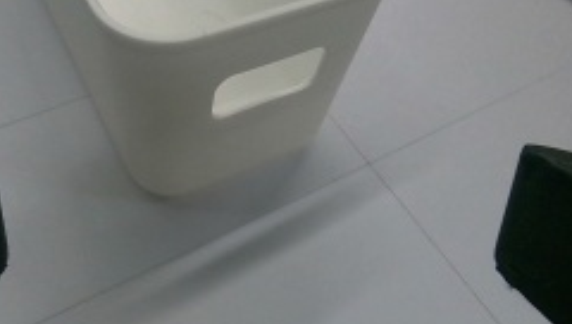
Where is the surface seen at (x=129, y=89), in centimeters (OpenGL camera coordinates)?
(-4.6, 2.2, -15.1)

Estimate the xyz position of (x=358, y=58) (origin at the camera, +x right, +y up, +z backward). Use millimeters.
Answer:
(36, 52, -278)

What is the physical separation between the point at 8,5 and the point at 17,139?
0.291 ft

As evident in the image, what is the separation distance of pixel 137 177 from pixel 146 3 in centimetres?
11.6

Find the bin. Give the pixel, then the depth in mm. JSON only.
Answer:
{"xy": [225, 53], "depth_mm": 145}

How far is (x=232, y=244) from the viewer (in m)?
0.21

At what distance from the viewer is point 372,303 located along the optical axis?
20.2 cm

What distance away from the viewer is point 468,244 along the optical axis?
0.23 m

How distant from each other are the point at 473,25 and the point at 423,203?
125 mm

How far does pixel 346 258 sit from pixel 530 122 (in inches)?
4.87

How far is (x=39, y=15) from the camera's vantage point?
26.1 cm

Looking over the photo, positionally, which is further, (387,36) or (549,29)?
(549,29)

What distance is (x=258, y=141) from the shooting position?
20.3cm

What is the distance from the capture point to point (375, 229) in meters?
0.22

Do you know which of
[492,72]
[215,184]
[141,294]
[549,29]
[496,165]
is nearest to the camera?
[141,294]

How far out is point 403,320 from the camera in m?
0.20

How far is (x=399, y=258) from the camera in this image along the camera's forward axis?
215mm

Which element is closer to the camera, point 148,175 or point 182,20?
point 148,175
